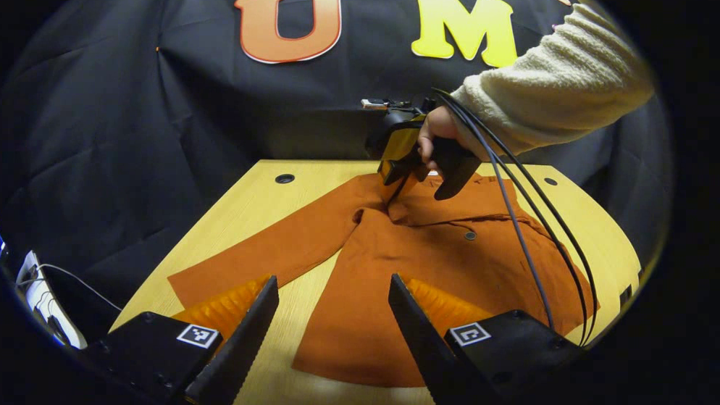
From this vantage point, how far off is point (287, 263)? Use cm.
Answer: Depth: 32.1 centimetres.
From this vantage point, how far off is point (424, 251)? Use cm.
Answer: Depth: 35.0 centimetres.
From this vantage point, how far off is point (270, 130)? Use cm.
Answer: Depth: 58.5 centimetres.
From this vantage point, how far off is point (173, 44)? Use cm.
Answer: Depth: 31.5 centimetres.
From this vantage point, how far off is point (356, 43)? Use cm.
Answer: Depth: 42.7 centimetres.
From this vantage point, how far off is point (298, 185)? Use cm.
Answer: Depth: 54.2 centimetres.
